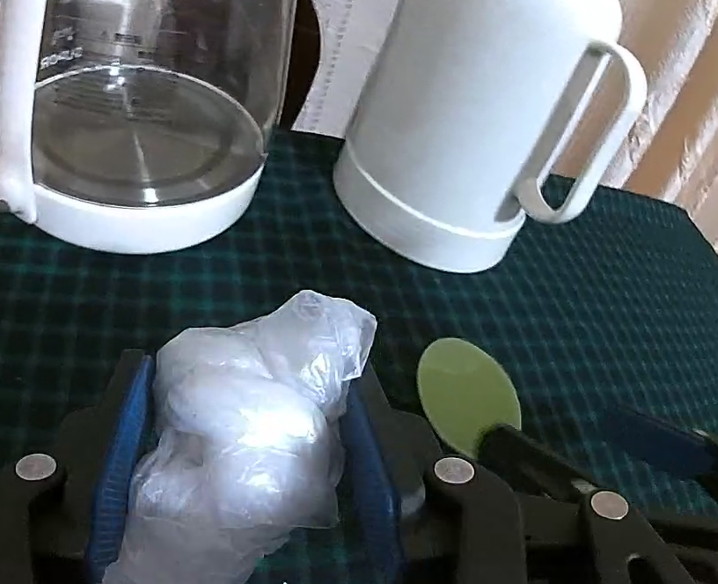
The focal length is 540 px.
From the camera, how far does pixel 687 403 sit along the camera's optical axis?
0.319 metres

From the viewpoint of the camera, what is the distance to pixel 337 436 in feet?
0.357

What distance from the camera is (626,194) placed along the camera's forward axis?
482mm

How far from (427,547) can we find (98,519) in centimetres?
4.7

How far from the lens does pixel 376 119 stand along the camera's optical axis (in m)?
0.288

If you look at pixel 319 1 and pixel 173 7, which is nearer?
pixel 173 7

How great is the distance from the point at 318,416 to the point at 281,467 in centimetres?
1.3

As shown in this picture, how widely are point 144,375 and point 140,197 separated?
143mm

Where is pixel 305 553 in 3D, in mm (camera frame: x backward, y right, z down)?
(-181, -15, 95)

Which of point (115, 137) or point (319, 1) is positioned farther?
point (319, 1)

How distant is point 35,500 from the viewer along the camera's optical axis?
64 millimetres

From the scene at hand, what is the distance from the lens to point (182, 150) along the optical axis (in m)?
0.225

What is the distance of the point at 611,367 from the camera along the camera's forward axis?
1.023 feet

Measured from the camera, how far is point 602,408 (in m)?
0.286

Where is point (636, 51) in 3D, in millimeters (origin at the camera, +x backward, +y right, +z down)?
(-531, 340, -259)

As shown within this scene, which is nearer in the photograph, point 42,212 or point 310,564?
point 310,564

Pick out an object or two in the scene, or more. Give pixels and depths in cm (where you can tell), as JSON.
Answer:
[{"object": "white thermos jug", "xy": [494, 41], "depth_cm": 22.9}, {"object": "crumpled clear plastic bag", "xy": [240, 446]}]

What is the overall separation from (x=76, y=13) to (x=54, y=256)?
0.113m
